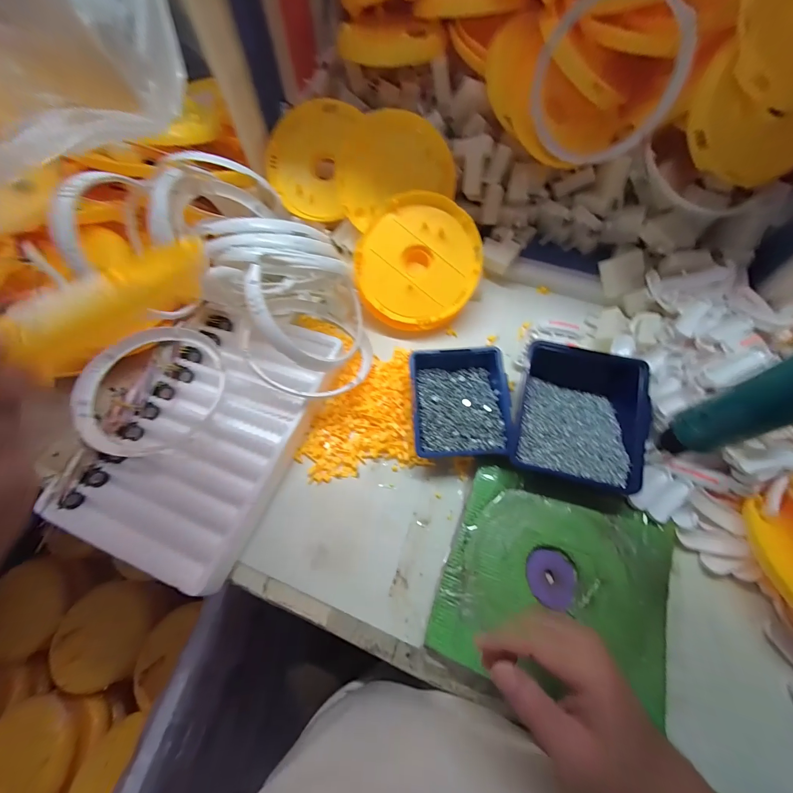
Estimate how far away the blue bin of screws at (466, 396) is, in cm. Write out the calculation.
Opposite edges: (460, 349), (460, 456)
Actual span: about 14.0 cm
Apparent span = 456 - 349 = 107 px
Focal length: about 330 px
Depth = focal length * actual span / apparent span = 330 * 14.0 / 107 = 43.2 cm
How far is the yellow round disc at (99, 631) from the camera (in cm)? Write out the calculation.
Opposite edges: (130, 580), (71, 693)
Actual span: about 26.3 cm
Apparent span = sqrt((130 - 71)^2 + (693 - 580)^2) = 127 px
Depth = focal length * actual span / apparent span = 330 * 26.3 / 127 = 68.3 cm
